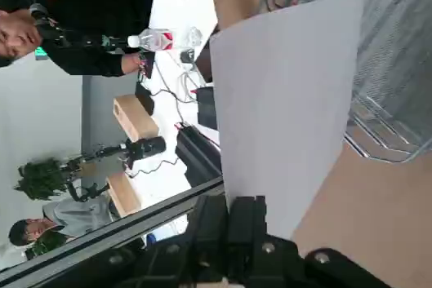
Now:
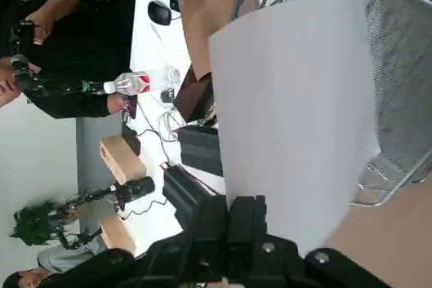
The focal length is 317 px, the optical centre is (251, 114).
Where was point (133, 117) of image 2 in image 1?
[149, 77]
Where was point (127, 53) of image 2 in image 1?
[146, 13]
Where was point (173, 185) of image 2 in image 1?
[186, 144]
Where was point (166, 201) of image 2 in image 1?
[176, 161]
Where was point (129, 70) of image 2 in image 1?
[145, 31]
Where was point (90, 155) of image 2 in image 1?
[97, 114]
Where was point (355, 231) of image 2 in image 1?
[367, 195]
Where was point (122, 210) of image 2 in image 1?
[130, 168]
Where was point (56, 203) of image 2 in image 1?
[60, 161]
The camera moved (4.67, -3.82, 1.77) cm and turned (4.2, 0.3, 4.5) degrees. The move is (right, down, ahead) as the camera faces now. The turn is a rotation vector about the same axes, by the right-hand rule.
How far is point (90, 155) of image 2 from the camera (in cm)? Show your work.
In image 1: (97, 114)
Lens distortion: small
Without the rotation = (97, 114) rotated by (-4.2, -0.3, -4.5) degrees = (96, 150)
Shift in x = 96 − 90 = 6 px, too small to triangulate
Depth ≈ 472.3 cm
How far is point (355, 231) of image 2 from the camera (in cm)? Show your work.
In image 1: (367, 195)
Lens distortion: small
Without the rotation = (367, 195) rotated by (-4.2, -0.3, -4.5) degrees = (375, 210)
Shift in y = 210 − 231 = -21 px
Pixels from centre = 210 − 114 = 96 px
Depth = (focal length × move down − pixels from centre × move ahead) / shift = (317 × (-3.82) − 96 × 1.77) / (-21) = (-1210.94 − 169.92) / (-21) = -1380.86 / (-21) = 65.8 cm
